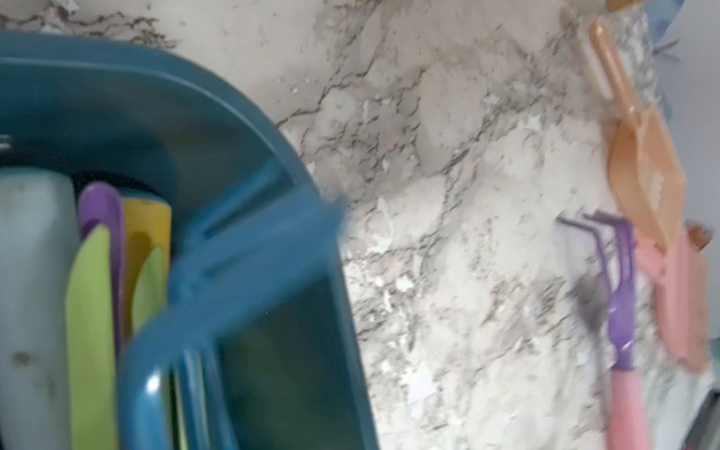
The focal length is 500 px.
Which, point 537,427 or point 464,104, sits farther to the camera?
point 537,427

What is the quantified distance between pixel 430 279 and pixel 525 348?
10.7 centimetres

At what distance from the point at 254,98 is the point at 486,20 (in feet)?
0.676

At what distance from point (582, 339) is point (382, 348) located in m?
0.230

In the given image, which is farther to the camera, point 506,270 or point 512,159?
point 512,159

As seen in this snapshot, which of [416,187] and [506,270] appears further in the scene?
[506,270]

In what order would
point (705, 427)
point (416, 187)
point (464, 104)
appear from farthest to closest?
point (705, 427) → point (464, 104) → point (416, 187)

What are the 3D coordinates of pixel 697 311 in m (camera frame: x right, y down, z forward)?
(0.342, 0.089, 0.607)

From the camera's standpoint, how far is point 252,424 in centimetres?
15.3

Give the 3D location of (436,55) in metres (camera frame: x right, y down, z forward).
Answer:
(0.039, -0.087, 0.308)

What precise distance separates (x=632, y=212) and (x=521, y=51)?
18.0 centimetres

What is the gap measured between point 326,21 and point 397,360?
0.152m

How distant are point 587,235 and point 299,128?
301 millimetres

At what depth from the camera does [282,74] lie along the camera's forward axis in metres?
0.217

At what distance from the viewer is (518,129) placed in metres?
0.373

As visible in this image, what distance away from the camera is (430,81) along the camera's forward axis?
11.82 inches

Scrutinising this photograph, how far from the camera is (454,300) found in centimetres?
29.2

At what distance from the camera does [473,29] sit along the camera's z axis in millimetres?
343

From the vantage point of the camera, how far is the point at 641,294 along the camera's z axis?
510 mm

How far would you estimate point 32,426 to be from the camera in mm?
88

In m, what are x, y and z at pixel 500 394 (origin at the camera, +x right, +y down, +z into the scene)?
(0.080, 0.096, 0.318)

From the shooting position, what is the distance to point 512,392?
0.327 m

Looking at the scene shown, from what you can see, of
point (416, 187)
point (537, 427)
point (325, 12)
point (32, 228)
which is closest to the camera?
point (32, 228)
